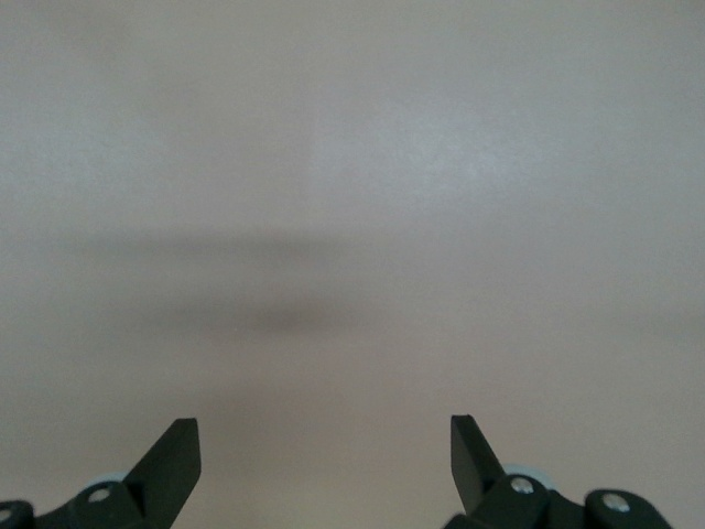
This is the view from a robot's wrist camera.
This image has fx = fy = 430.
Input: Estimate how far from the lens the spot at pixel (78, 172) is. Answer in cm. No need to be exact. Spell it out.
Output: Fifty-five centimetres
Input: the depth at the spot at pixel (540, 173) (cm)? No need to be exact. Spell it out.
Output: Fifty-three centimetres
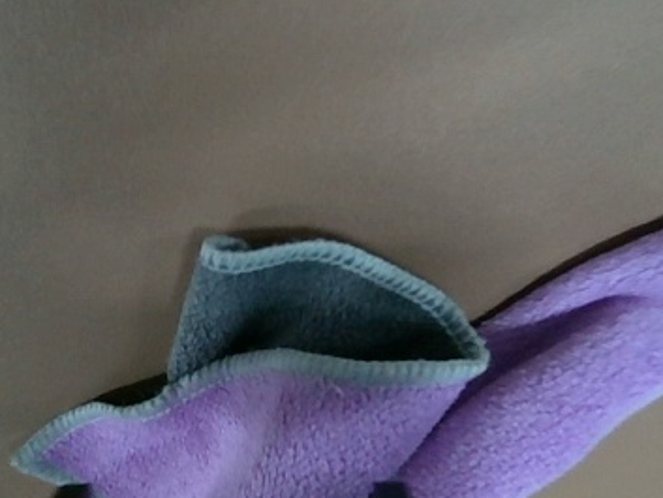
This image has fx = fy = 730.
Input: Estimate how far from the lens the spot at pixel (600, 89) is. Answer in cm. No need to be exact. Spell it out.
Output: Seventeen centimetres
Input: the depth at the spot at pixel (200, 91) (cm)? No need to be exact. Spell it out.
Output: Sixteen centimetres
